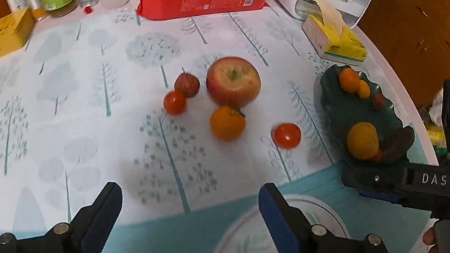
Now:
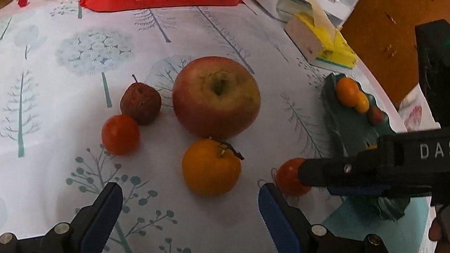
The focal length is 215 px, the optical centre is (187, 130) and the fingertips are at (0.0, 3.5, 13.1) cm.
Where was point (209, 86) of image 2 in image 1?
[226, 75]
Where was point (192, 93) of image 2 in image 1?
[217, 79]
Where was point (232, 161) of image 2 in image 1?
[238, 119]
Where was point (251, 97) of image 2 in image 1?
[252, 82]
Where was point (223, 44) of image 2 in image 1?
[247, 44]
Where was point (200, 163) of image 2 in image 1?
[220, 120]
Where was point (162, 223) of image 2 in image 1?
[196, 154]
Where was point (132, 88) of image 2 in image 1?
[181, 76]
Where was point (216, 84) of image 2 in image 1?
[230, 73]
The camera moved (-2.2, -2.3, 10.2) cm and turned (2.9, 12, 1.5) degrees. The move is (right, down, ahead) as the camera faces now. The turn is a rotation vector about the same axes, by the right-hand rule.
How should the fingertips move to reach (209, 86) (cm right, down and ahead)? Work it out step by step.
In image 1: (226, 75)
Lens distortion: too large to triangulate
Depth by eye ≈ 13.7 cm
Right of the camera = (x - centre x) * depth / focal length = (209 - 187) * 13.7 / 215 = 1.4 cm
Down from the camera = (y - centre y) * depth / focal length = (86 - 130) * 13.7 / 215 = -2.8 cm
From the fingertips = (right, down, depth) - fingertips = (1.4, -2.8, 13.7) - (0.0, 3.5, 13.1) = (1.4, -6.3, 0.6) cm
Would the fingertips close on that exact spot? no
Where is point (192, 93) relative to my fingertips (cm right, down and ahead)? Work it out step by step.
In image 1: (217, 79)
Lens distortion: small
With the camera's turn undone = (217, 79) rotated by (-2.9, -12, -1.5) degrees = (170, 91)
Parallax in x = 170 - 192 = -22 px
Pixels from centre = 170 - 187 = -17 px
Depth = (focal length * move right - pixels from centre * move ahead) / parallax = (215 * (-2.2) - (-17) * 10.2) / (-22) = (-473 - (-173.4)) / (-22) = -299.6 / (-22) = 13.6 cm
Right of the camera = (x - centre x) * depth / focal length = (192 - 187) * 13.6 / 215 = 0.3 cm
Down from the camera = (y - centre y) * depth / focal length = (93 - 130) * 13.6 / 215 = -2.3 cm
From the fingertips = (right, down, depth) - fingertips = (0.3, -2.3, 13.6) - (0.0, 3.5, 13.1) = (0.3, -5.8, 0.5) cm
Would the fingertips close on that exact spot? no
